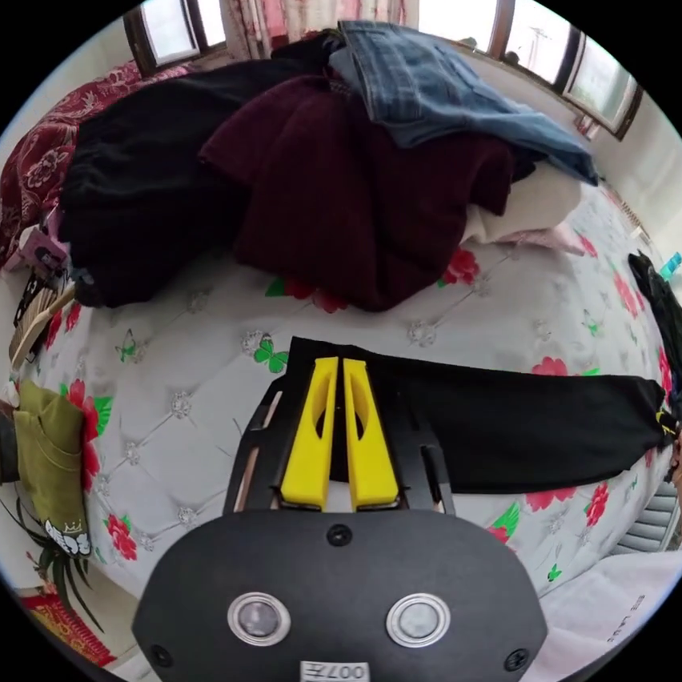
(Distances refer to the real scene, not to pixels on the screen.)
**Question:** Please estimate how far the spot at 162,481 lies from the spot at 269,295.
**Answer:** It's about 27.5 centimetres.

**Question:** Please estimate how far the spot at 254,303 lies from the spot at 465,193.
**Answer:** It's about 27.7 centimetres.

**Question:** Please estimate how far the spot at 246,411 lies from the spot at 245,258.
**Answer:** It's about 16.2 centimetres.

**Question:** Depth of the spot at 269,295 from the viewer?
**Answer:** 26.8 centimetres, roughly.

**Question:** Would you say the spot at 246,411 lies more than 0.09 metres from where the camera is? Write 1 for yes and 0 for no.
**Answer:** 1

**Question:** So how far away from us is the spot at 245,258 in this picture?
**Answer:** Roughly 21.8 centimetres.

